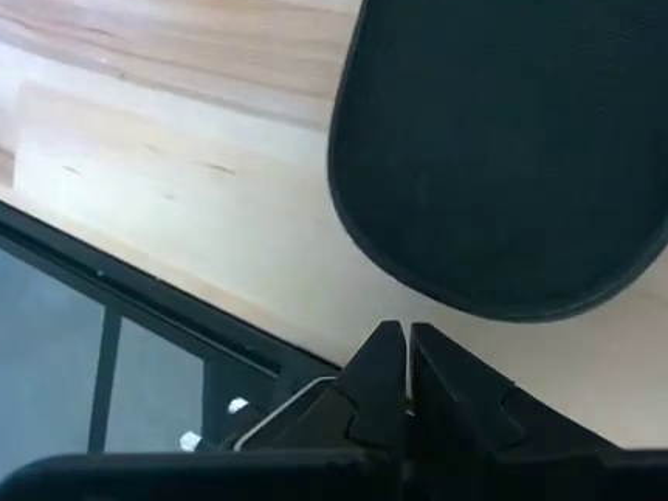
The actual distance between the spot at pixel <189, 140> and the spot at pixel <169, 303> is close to 6 cm.
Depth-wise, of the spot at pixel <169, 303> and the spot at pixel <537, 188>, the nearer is the spot at pixel <537, 188>.
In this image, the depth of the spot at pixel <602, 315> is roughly 11 cm.
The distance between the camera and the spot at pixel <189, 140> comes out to 17 cm.
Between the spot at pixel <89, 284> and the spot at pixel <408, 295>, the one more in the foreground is the spot at pixel <408, 295>.
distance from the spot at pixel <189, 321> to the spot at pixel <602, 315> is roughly 13 cm
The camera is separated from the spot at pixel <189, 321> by 18 cm.
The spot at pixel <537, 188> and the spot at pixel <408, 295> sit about 5 cm from each other.
